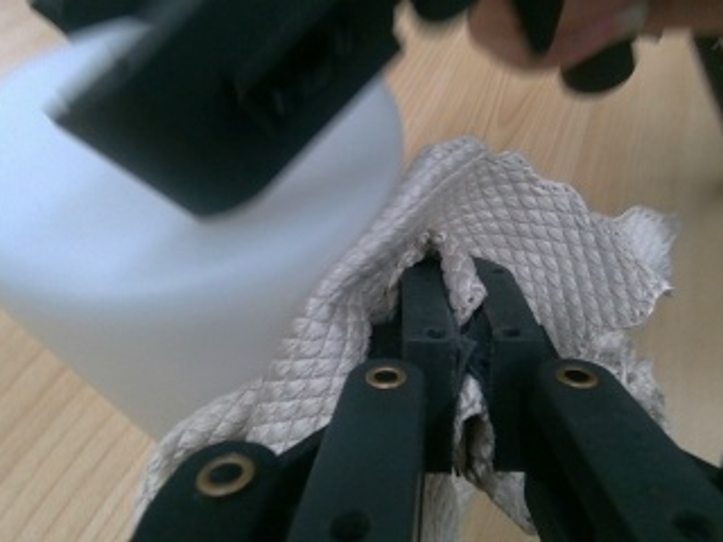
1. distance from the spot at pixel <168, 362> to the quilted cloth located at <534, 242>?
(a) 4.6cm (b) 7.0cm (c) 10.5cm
b
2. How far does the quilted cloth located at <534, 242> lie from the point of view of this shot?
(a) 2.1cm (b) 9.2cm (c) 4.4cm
b
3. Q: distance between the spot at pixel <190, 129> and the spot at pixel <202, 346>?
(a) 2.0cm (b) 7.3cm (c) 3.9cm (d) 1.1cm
c
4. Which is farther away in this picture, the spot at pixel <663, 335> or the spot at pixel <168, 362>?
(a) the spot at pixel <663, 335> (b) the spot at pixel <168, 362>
a
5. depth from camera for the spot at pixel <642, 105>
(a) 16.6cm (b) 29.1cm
b
